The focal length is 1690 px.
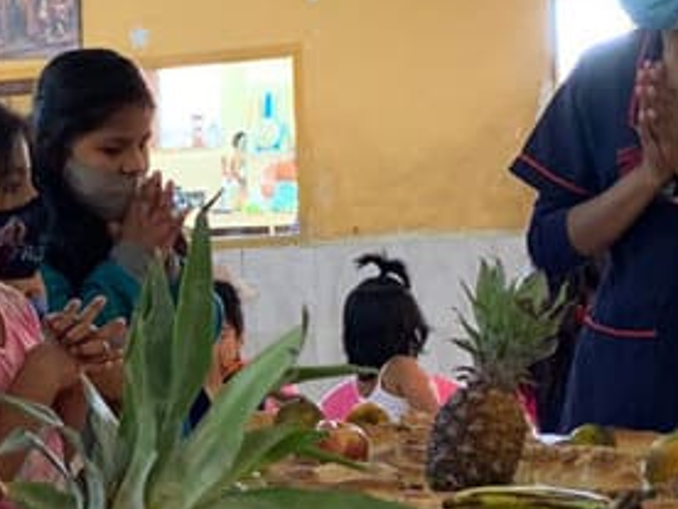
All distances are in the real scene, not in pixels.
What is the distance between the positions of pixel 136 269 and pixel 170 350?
2560mm

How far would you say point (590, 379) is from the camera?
3695 mm

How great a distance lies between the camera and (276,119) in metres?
9.11

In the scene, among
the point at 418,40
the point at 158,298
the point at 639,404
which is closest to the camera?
the point at 158,298

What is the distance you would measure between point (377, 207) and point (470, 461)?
6169mm

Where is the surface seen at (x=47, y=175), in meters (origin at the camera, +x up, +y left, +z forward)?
(0.18, 0.65, 3.77)

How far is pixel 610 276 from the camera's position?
3.65 meters

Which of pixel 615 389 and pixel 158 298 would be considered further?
pixel 615 389

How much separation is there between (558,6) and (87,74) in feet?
17.7

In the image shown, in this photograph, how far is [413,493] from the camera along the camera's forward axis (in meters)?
2.79

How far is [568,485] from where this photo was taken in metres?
2.94

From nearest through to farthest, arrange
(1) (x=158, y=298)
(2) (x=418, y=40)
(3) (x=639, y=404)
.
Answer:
(1) (x=158, y=298), (3) (x=639, y=404), (2) (x=418, y=40)

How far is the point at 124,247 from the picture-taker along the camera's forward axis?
374 cm

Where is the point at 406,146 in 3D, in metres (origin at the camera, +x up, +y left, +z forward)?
(0.56, -0.33, 8.98)

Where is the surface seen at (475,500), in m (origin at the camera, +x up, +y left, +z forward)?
(-0.38, -0.21, 2.66)

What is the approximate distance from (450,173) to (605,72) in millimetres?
5219

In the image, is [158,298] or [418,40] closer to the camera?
[158,298]

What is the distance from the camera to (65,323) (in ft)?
9.51

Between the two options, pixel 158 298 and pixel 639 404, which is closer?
pixel 158 298

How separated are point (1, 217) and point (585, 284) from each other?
69.5 inches

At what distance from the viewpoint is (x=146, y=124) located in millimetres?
3772

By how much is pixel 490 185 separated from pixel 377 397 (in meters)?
3.74

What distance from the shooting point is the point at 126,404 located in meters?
1.18
